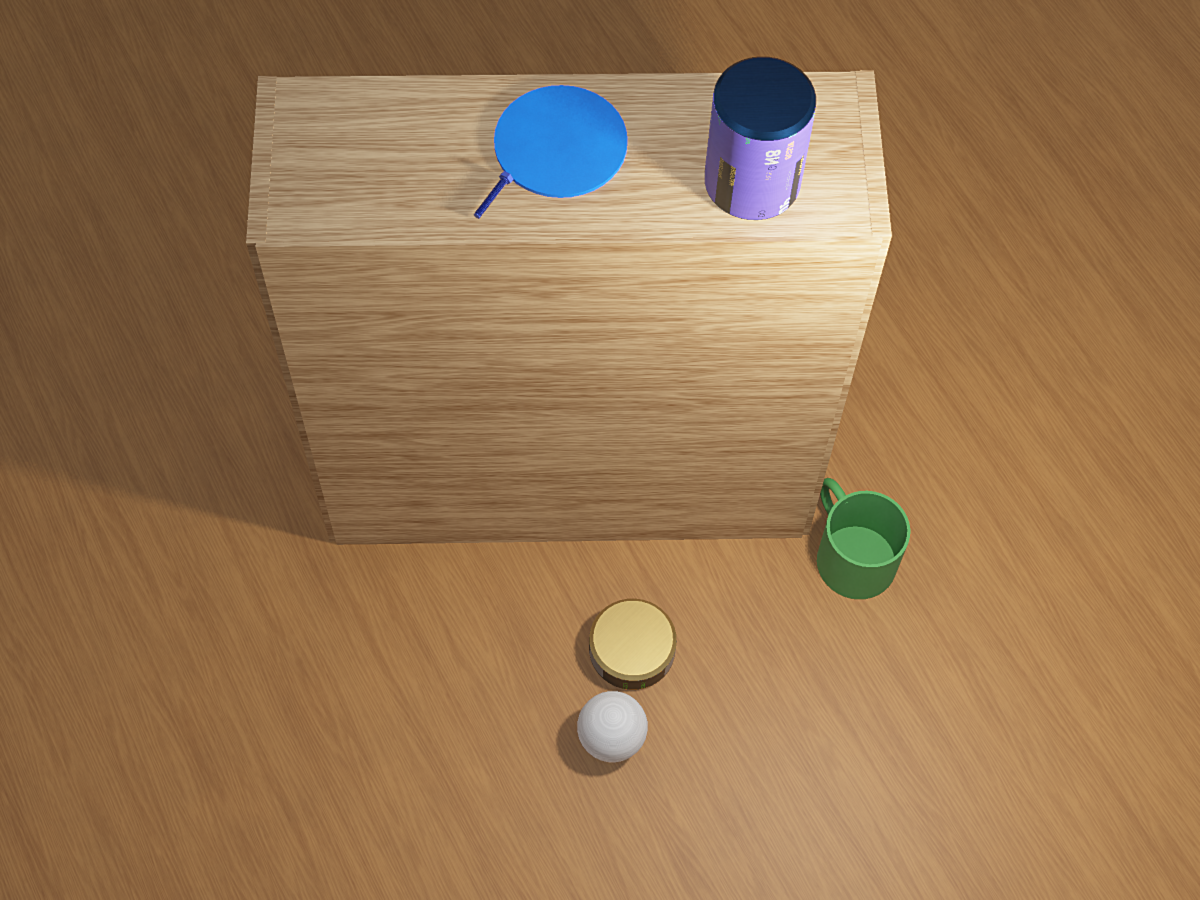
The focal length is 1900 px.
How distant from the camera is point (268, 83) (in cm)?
148.6

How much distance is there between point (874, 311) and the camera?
2047 millimetres

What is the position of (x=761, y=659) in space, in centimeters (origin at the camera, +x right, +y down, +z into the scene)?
(15.9, 20.6, 186.7)

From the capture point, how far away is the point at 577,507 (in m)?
1.848

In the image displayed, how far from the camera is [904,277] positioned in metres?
2.067

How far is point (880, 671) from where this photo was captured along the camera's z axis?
186.3cm

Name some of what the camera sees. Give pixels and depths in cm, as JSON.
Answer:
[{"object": "ball", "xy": [612, 726], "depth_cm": 176.6}, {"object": "mug", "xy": [861, 541], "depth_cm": 192.1}]

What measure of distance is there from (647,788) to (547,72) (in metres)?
0.852

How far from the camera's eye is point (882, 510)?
1880mm

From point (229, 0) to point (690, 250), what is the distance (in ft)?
3.301

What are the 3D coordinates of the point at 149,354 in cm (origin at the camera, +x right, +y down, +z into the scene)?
(-47.7, -10.1, 201.0)

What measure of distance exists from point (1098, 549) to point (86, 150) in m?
1.183

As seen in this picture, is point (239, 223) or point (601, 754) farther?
point (239, 223)

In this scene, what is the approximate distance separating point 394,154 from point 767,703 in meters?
0.692

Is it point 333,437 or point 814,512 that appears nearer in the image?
point 333,437

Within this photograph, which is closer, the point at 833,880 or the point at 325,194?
the point at 325,194

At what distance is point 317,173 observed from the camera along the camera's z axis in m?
1.450

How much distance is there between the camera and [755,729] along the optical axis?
183.5 cm
